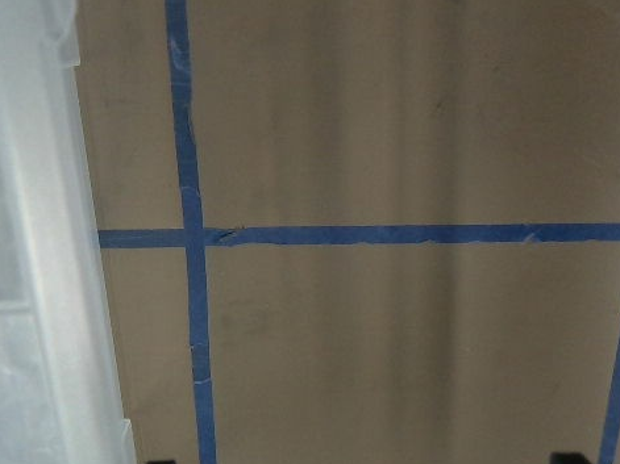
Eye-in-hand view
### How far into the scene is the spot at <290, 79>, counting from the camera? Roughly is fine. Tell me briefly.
Approximately 30 centimeters.

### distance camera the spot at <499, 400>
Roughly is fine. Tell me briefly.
Maybe 35 centimeters.

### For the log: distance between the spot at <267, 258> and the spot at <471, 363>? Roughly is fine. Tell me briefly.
About 13 centimeters apart.

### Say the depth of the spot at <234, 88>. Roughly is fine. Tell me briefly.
Approximately 30 centimeters.

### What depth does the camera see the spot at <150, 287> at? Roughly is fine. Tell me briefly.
33 centimeters from the camera.

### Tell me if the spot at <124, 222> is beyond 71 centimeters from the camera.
no

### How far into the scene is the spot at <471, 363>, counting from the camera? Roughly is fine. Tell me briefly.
About 34 centimeters.

